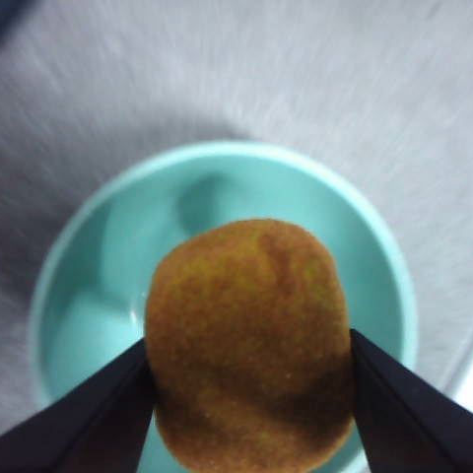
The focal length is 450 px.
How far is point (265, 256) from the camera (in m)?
0.104
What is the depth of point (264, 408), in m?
0.100
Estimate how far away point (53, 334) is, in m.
0.147
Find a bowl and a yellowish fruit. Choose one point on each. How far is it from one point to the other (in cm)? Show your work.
Bowl: at (79, 325), depth ≈ 16.0 cm
Yellowish fruit: at (246, 339), depth ≈ 10.0 cm
Offset in the image plane ≈ 6.1 cm
Depth offset = 16.0 - 10.0 = 6.0 cm
Total distance = √(offset in the image plane² + depth offset²) = √(6.1² + 6.0²) = 8.6 cm
